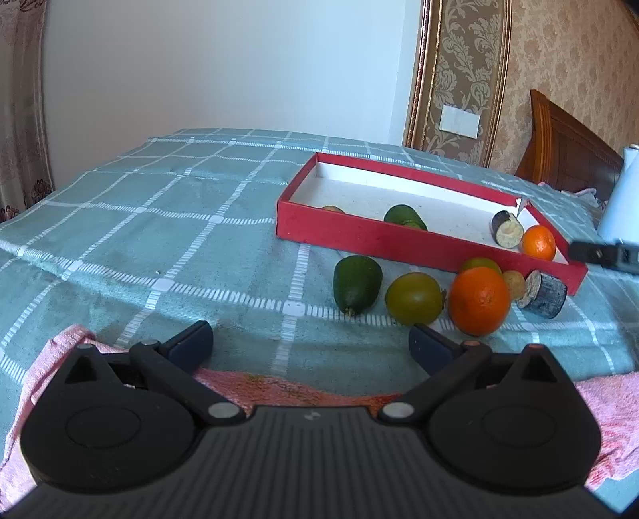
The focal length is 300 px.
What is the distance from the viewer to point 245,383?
4.77 inches

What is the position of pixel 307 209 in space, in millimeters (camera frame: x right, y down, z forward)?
(-3, -33, 228)

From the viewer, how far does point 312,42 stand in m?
0.74

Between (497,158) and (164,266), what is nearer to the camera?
(164,266)

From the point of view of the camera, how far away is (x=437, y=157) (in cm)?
65.6

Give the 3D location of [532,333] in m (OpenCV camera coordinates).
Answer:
(0.168, 0.061, 0.174)

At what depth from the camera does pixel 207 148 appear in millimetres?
493

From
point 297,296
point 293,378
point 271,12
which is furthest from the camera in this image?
point 271,12

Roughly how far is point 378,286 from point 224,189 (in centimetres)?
23.2

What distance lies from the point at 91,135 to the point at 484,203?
1.09 meters

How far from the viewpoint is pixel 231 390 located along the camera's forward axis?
115mm

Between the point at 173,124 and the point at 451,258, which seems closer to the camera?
the point at 451,258

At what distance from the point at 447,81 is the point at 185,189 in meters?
0.90

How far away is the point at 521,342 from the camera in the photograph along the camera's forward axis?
0.17 metres

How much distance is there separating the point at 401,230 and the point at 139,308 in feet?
0.63

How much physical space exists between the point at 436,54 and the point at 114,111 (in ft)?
3.40

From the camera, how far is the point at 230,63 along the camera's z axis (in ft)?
2.41

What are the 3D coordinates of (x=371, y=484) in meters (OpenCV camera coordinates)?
(0.010, 0.040, 0.039)

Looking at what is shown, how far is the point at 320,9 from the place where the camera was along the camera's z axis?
0.68m

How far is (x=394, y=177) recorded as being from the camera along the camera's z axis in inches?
15.05

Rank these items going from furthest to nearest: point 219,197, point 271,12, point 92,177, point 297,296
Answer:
point 271,12
point 92,177
point 219,197
point 297,296

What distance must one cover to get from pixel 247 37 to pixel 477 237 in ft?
2.72

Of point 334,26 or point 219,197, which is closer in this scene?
point 219,197
